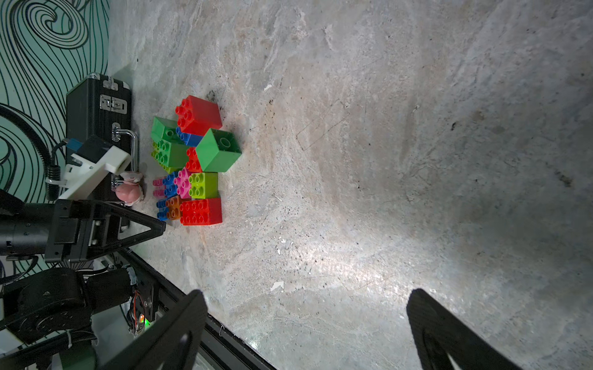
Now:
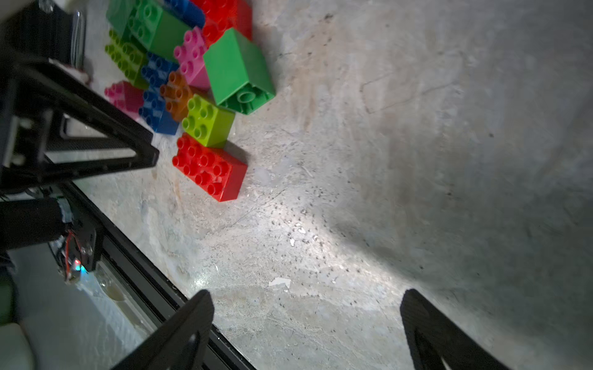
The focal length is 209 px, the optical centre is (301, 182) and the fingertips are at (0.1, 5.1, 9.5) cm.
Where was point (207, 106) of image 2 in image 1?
[199, 175]
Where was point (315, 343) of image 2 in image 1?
[308, 327]
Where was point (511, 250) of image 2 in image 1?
[402, 213]
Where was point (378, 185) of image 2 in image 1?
[319, 194]
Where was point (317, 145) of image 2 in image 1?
[280, 179]
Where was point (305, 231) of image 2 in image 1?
[285, 241]
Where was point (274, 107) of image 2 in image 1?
[252, 162]
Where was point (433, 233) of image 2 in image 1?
[357, 216]
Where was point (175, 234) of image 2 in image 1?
[206, 271]
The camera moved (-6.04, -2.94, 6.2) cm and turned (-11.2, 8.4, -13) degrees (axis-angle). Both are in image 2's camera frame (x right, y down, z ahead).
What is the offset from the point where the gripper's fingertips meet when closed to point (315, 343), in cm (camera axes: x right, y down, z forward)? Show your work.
Same point in image 1: (308, 327)
Lens distortion: small
Without the rotation = (308, 327) rotated by (11.2, -8.4, 13) degrees = (253, 270)
Disparity in y = 270 - 343 = -73 px
Pixels from centre = 270 - 182 = 88 px
Depth = (focal length * move down - pixels from centre * move ahead) / disparity = (209 * (-2.94) - 88 * 6.2) / (-73) = (-614.46 - 545.6) / (-73) = -1160.06 / (-73) = 15.9 cm
Right of the camera ~ 1.0 cm
Down from the camera ~ 11.4 cm
From the fingertips = (right, down, depth) - fingertips = (1.0, 11.4, 15.9) - (0.1, 5.1, 9.5) = (0.9, 6.3, 6.4) cm
Is that point where the fingertips would close? no
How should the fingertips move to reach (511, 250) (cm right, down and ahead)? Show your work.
Same point in image 1: (402, 213)
Lens distortion: small
Without the rotation = (402, 213) rotated by (11.2, -8.4, 13) degrees = (361, 189)
Disparity in x = 361 - 511 = -150 px
Pixels from centre = 361 - 301 = 60 px
Depth = (focal length * move right - pixels from centre * move ahead) / disparity = (209 * (-6.04) - 60 * 6.2) / (-150) = (-1262.36 - 372) / (-150) = -1634.36 / (-150) = 10.9 cm
Right of the camera ~ 11.0 cm
Down from the camera ~ 3.3 cm
From the fingertips = (right, down, depth) - fingertips = (11.0, 3.3, 10.9) - (0.1, 5.1, 9.5) = (10.9, -1.8, 1.4) cm
Is that point where the fingertips would close? no
